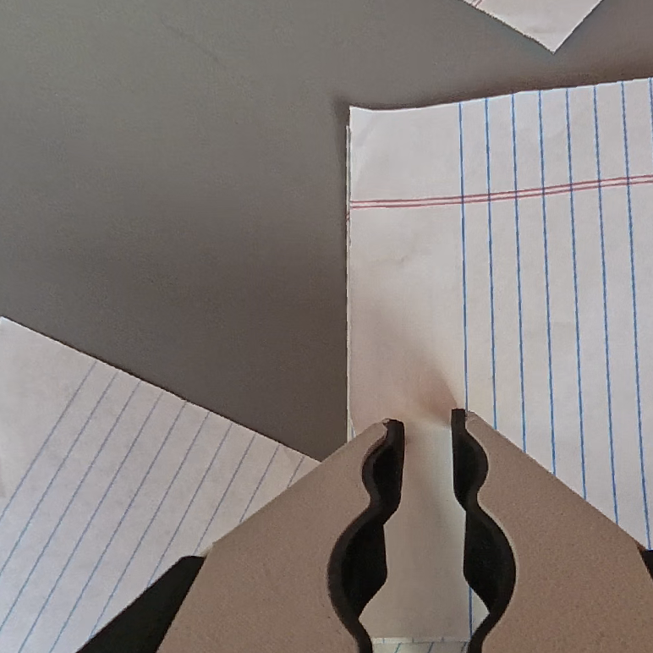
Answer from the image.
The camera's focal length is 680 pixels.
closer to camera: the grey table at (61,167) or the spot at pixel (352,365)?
spot at pixel (352,365)
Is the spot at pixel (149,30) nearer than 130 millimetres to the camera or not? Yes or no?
No.
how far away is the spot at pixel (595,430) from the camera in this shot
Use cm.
14
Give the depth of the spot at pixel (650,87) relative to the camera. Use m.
0.17
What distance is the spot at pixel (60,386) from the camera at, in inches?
7
